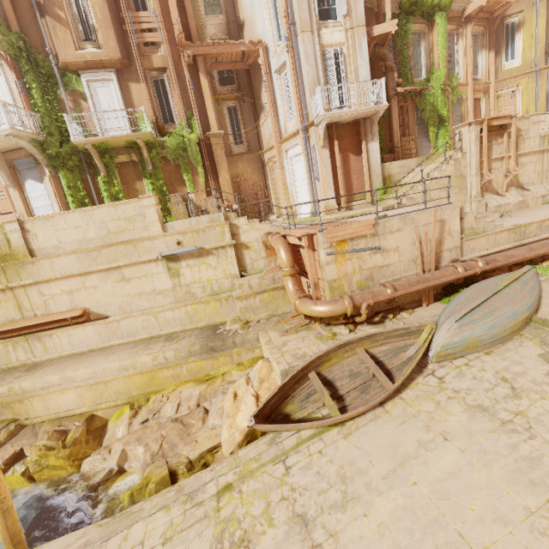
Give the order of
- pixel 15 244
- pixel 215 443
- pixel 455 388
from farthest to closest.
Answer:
pixel 15 244 > pixel 215 443 > pixel 455 388

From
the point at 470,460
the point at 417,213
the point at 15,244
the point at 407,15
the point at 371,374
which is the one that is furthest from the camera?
the point at 407,15

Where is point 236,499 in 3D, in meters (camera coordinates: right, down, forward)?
(-0.83, 4.91, 5.99)

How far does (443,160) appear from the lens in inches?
511

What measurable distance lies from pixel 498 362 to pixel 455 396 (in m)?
1.60

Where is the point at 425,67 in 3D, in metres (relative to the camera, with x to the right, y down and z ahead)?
(9.79, -13.40, 17.75)

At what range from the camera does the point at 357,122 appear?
1416 cm

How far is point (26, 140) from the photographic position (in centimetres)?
1287

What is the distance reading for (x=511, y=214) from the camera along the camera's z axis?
13.6 metres

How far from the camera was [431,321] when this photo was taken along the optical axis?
873 centimetres

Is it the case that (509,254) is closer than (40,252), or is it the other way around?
(509,254)

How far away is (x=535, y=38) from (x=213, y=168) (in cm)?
2288

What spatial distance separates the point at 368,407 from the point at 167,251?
349 inches

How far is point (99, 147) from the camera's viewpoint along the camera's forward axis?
45.1 feet

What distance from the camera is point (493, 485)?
15.4 ft

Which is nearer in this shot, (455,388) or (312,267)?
(455,388)

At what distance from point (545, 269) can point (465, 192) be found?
16.8 ft

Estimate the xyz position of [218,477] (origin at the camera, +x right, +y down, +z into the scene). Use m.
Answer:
(-1.36, 4.90, 6.64)

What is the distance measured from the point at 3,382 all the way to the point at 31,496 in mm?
4052

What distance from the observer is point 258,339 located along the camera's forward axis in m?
10.3

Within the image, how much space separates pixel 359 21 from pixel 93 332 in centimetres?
1859

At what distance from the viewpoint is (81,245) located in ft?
36.1

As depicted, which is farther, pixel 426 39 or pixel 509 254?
pixel 426 39
